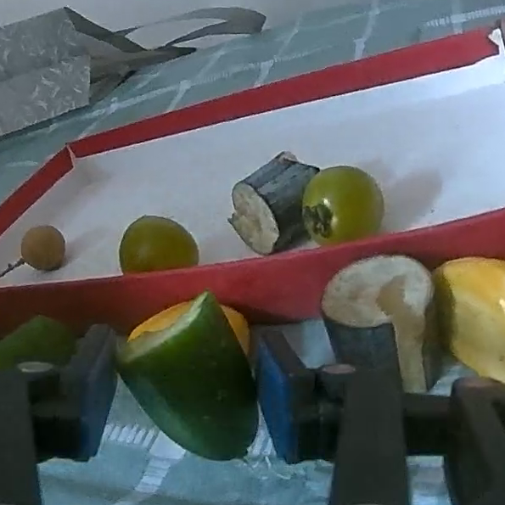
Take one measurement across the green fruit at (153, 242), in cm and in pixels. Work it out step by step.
Real size ≈ 3.3 cm
Edge pixels: (119, 247), (193, 238)
Size in the image = √((193 - 119)² + (247 - 238)²) = 75 px
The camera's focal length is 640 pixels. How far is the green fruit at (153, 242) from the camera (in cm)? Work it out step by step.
Depth = focal length × real size / size in the image = 640 × 3.3 / 75 = 28.2 cm
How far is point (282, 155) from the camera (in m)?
0.280
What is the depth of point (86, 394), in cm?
9.6
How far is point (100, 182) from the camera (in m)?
0.452
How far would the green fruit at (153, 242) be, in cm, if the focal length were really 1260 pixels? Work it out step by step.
Depth = focal length × real size / size in the image = 1260 × 3.3 / 75 = 55.4 cm
